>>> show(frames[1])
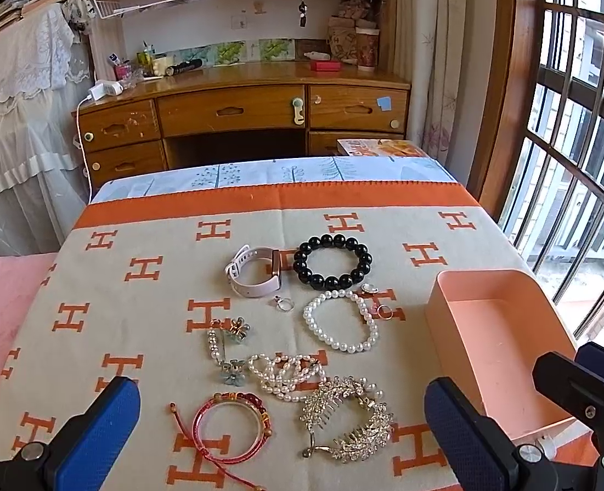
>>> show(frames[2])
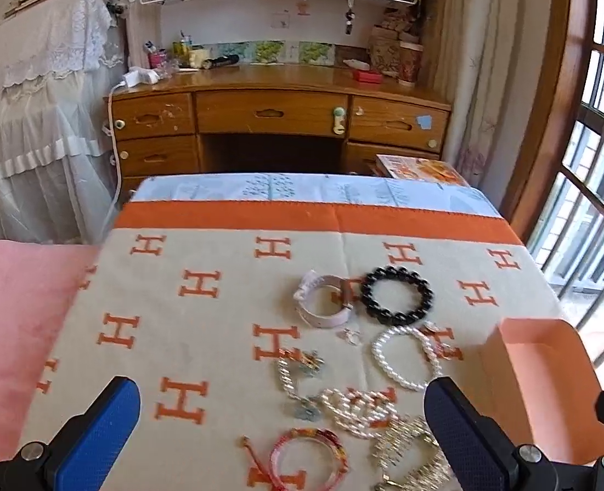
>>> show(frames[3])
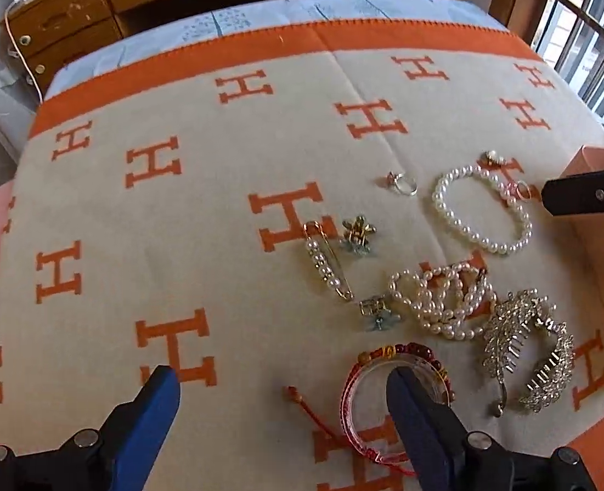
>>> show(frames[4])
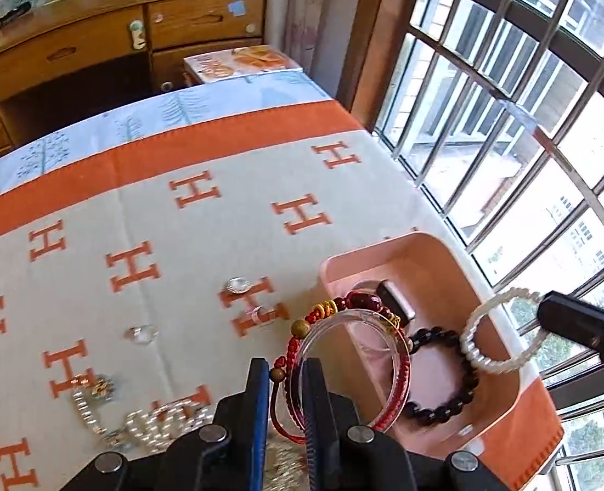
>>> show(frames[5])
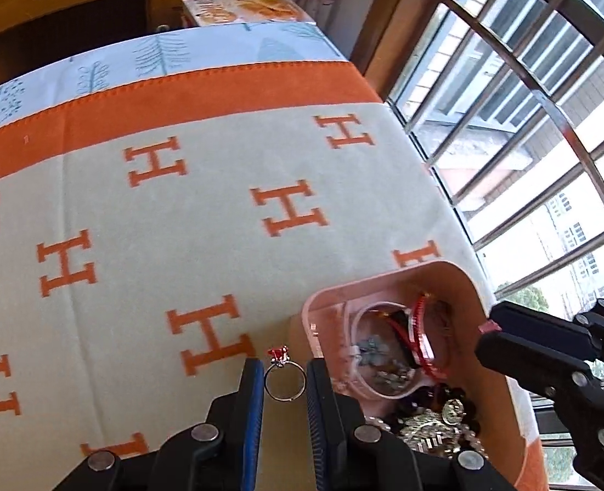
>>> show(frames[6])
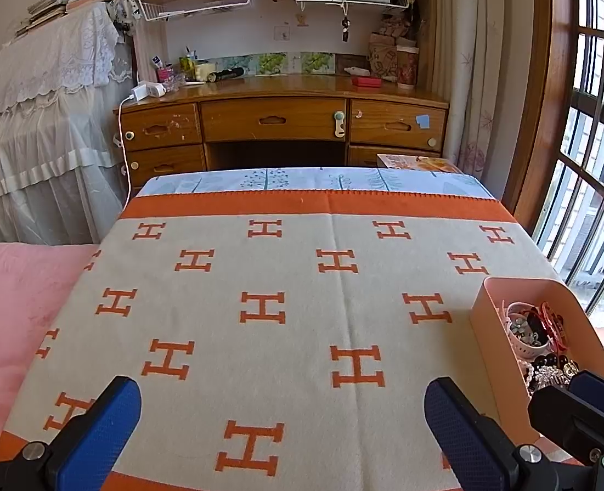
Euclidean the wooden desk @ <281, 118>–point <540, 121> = 81.1 centimetres.
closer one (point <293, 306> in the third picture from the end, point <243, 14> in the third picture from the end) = Point <293, 306> in the third picture from the end.
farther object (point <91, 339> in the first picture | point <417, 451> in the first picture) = Point <91, 339> in the first picture.
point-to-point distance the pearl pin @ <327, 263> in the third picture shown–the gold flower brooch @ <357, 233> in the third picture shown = 2.5 centimetres.
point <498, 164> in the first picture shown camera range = 86.1 centimetres.
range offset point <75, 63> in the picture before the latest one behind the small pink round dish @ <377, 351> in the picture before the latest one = 8.5 centimetres.
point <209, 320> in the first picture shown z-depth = 32.3 centimetres.
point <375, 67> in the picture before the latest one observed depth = 76.6 centimetres.
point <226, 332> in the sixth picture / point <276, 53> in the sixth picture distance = 147.8 centimetres.
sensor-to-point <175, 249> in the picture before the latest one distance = 22.4 centimetres.
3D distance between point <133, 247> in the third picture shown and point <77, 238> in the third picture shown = 5.5 centimetres.
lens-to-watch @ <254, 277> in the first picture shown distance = 37.2 centimetres.
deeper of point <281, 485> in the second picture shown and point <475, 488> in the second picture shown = Point <281, 485> in the second picture shown.
